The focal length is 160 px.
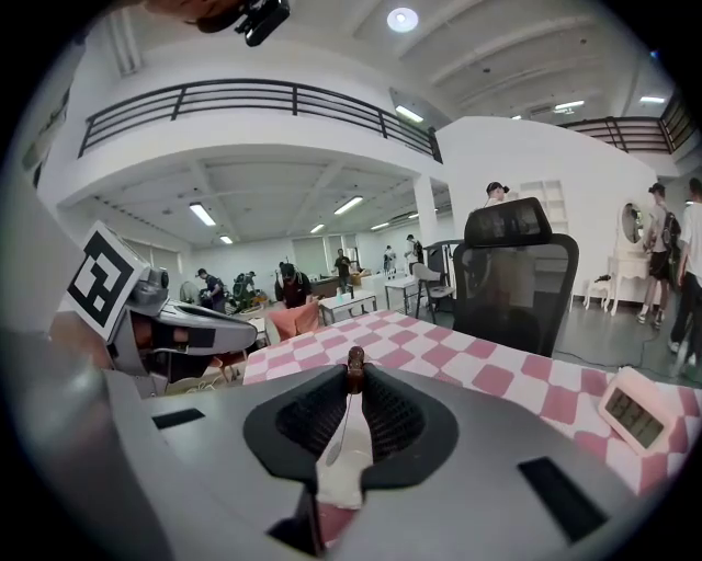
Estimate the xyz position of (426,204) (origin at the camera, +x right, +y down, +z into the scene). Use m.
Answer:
(1.291, -1.427, 2.745)

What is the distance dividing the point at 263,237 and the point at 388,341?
6.617 metres

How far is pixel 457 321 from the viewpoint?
712 millimetres

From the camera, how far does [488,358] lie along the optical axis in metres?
0.308

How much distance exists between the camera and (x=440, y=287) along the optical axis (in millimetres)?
2152

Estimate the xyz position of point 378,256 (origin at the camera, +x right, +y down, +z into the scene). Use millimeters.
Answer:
(1008, -1084, 7027)

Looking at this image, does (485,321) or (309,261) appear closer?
(485,321)

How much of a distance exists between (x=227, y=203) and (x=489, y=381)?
4.332 m

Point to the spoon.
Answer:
(353, 361)

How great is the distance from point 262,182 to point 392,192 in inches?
120.46

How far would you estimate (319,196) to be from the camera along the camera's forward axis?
3.722 meters

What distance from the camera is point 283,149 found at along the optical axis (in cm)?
155.0

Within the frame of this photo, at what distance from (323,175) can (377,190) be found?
174.1 cm

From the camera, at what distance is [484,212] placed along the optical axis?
0.579 m

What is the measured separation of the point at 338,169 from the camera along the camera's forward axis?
7.736 ft

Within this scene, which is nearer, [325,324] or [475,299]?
[475,299]

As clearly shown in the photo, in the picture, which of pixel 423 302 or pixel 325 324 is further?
pixel 423 302

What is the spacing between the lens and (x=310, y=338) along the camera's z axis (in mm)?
593
